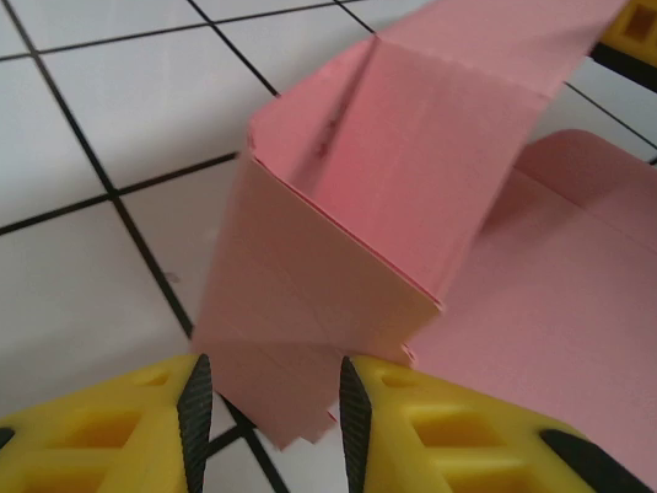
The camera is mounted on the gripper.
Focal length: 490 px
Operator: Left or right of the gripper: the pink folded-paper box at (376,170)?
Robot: Right.
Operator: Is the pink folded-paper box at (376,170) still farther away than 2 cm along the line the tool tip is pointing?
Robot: Yes.
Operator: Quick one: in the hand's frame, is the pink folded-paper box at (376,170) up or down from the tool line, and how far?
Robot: 3.1 cm up.
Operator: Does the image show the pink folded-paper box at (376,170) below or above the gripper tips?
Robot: Above.
